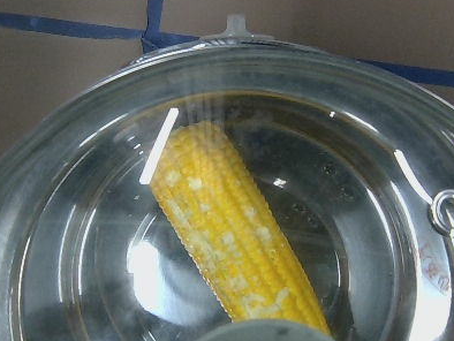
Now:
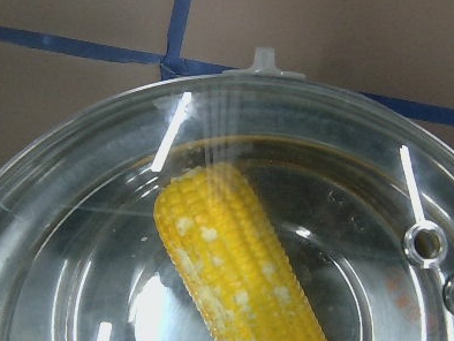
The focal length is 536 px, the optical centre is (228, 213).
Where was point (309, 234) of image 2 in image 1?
[284, 182]
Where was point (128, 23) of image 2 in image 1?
[109, 2]
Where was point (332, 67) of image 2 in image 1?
[300, 33]
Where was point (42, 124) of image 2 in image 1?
[34, 101]
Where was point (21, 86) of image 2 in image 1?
[12, 67]
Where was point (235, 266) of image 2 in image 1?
[220, 211]
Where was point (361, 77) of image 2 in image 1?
[327, 41]
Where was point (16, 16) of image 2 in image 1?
[3, 1]
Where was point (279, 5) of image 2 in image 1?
out of view
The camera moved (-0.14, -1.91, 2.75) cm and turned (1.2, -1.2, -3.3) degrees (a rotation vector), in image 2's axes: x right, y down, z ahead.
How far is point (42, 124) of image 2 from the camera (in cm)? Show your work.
Same point in image 1: (34, 101)
Lens distortion: small
With the camera's turn undone = (34, 101) rotated by (-1.2, 1.2, 3.3) degrees = (54, 103)
Disparity in y = 103 - 124 = -21 px
Pixels from centre = 103 - 213 = -110 px
Depth = (focal length × move down - pixels from centre × move ahead) / disparity = (536 × (-1.91) - (-110) × 2.75) / (-21) = (-1023.76 - (-302.5)) / (-21) = -721.26 / (-21) = 34.3 cm
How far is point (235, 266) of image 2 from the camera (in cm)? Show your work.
Same point in image 1: (220, 211)
Lens distortion: small
With the camera's turn undone = (220, 211) rotated by (-1.2, 1.2, 3.3) degrees = (231, 222)
Disparity in y = 222 - 266 = -44 px
Pixels from centre = 222 - 213 = 9 px
Depth = (focal length × move down - pixels from centre × move ahead) / disparity = (536 × (-1.91) - 9 × 2.75) / (-44) = (-1023.76 - 24.75) / (-44) = -1048.51 / (-44) = 23.8 cm
